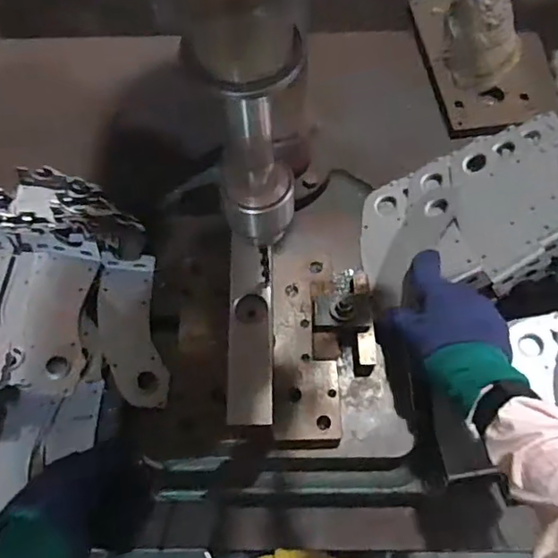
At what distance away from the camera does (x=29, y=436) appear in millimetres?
632

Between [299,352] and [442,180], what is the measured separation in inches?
10.96

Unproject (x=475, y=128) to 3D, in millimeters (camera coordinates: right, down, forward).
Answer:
(302, -232, 832)

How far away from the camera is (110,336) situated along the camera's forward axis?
0.61 m

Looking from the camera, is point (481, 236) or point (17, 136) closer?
point (481, 236)

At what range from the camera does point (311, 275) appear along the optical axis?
0.63 metres

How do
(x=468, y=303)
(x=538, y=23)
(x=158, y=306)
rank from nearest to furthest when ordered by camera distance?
(x=468, y=303), (x=158, y=306), (x=538, y=23)

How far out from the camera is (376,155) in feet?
2.54

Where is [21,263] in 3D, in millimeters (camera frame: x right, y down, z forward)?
(-303, -18, 637)

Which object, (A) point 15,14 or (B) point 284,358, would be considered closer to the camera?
(B) point 284,358

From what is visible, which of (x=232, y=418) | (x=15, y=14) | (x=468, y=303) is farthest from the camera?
(x=15, y=14)

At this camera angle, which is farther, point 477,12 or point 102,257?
point 102,257

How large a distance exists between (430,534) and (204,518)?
249 mm

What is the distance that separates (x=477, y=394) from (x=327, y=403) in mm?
162

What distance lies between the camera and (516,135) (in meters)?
0.65

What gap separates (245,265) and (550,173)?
36.6 centimetres

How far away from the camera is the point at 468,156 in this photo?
25.84 inches

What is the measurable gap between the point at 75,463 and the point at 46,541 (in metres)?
0.06

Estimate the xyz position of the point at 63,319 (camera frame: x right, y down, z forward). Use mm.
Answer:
(-232, 44, 580)

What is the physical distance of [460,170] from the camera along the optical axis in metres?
0.66

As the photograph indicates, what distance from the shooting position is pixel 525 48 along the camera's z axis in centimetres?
82.9

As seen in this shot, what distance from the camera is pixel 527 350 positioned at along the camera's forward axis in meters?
0.62

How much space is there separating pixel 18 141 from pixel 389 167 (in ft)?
2.38
